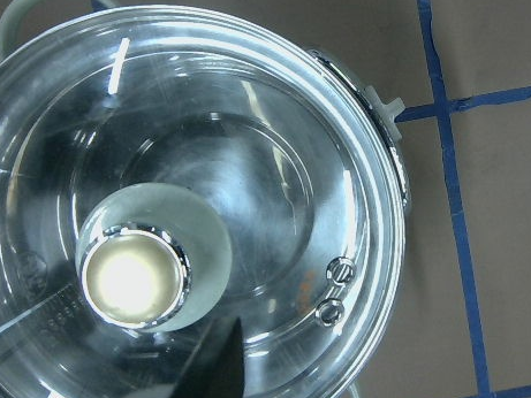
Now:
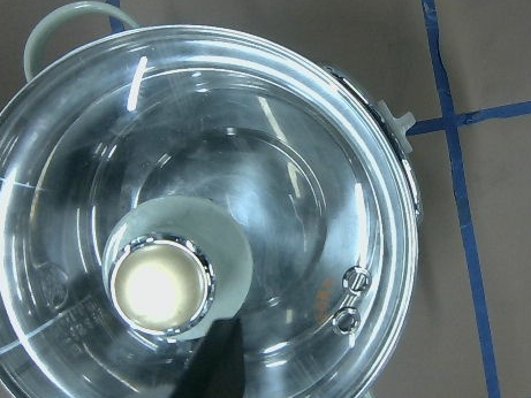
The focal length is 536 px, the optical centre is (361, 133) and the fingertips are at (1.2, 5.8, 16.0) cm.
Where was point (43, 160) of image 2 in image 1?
[17, 144]
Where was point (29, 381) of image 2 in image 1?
[6, 374]
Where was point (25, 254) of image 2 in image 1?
[1, 242]
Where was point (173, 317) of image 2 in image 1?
[147, 309]
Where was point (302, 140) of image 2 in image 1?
[288, 126]
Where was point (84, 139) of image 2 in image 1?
[62, 123]
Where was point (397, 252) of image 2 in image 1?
[384, 243]
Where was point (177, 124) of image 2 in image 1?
[160, 109]
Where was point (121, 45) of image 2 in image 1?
[95, 26]
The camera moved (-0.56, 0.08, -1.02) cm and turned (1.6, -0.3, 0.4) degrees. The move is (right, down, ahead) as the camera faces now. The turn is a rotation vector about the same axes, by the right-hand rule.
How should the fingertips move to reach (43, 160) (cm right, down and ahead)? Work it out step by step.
Match in image 1: (17, 144)
Lens distortion: small
Without the rotation = (17, 144) rotated by (-1.6, 0.3, -0.4) degrees = (21, 161)
Disparity in x = 21 - 43 = -22 px
Pixels from centre = 21 - 361 = -340 px
Depth = (focal length * move right - pixels from centre * move ahead) / disparity = (536 * (-0.56) - (-340) * (-1.02)) / (-22) = (-300.16 - 346.8) / (-22) = -646.96 / (-22) = 29.4 cm
Right of the camera = (x - centre x) * depth / focal length = (43 - 361) * 29.4 / 536 = -17.4 cm
Down from the camera = (y - centre y) * depth / focal length = (160 - 133) * 29.4 / 536 = 1.5 cm
From the fingertips = (right, down, depth) - fingertips = (-17.4, 1.5, 29.4) - (1.2, 5.8, 16.0) = (-18.6, -4.3, 13.4) cm
Between the fingers? no
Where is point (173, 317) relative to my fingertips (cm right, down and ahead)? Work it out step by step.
Match in image 1: (147, 309)
Lens distortion: small
Without the rotation = (147, 309) rotated by (-1.6, 0.3, -0.4) degrees = (149, 327)
Disparity in x = 149 - 173 = -24 px
Pixels from centre = 149 - 361 = -212 px
Depth = (focal length * move right - pixels from centre * move ahead) / disparity = (536 * (-0.56) - (-212) * (-1.02)) / (-24) = (-300.16 - 216.24) / (-24) = -516.4 / (-24) = 21.5 cm
Right of the camera = (x - centre x) * depth / focal length = (173 - 361) * 21.5 / 536 = -7.5 cm
Down from the camera = (y - centre y) * depth / focal length = (317 - 133) * 21.5 / 536 = 7.4 cm
From the fingertips = (right, down, depth) - fingertips = (-7.5, 7.4, 21.5) - (1.2, 5.8, 16.0) = (-8.7, 1.6, 5.5) cm
Between the fingers? no
